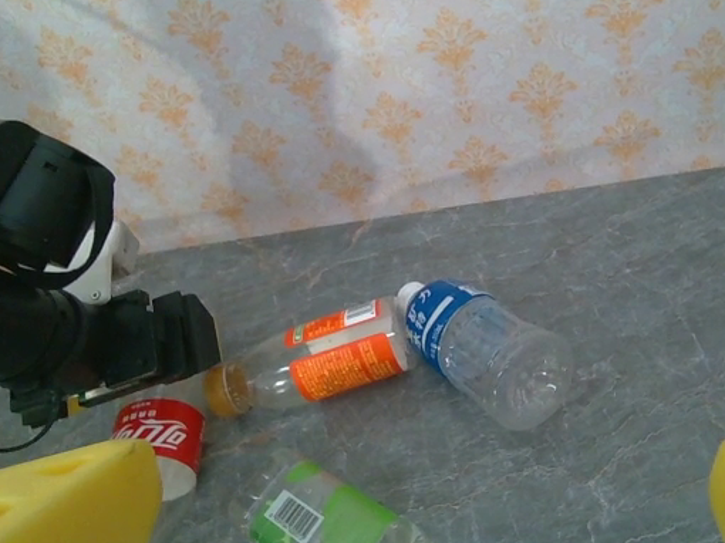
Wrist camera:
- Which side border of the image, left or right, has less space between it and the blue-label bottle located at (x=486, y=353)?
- right
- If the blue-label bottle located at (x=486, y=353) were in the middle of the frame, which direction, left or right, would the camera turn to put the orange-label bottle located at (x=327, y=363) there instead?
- left
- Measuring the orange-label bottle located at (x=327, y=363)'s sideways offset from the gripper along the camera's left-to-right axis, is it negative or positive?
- negative
